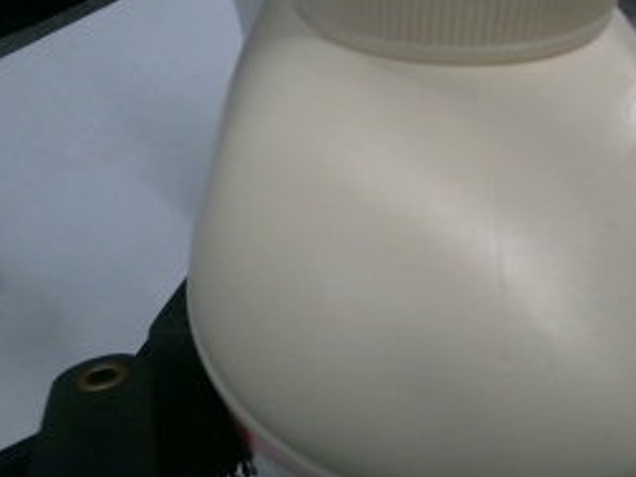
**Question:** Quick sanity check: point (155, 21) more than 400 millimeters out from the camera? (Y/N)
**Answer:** Y.

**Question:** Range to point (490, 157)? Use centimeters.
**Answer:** About 5.9 centimeters.

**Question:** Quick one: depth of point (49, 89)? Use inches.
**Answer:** About 18.2 inches.

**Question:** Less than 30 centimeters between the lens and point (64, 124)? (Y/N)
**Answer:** N.

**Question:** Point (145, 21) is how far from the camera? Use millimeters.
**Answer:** About 505 millimeters.

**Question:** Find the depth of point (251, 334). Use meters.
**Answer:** About 0.061 meters.

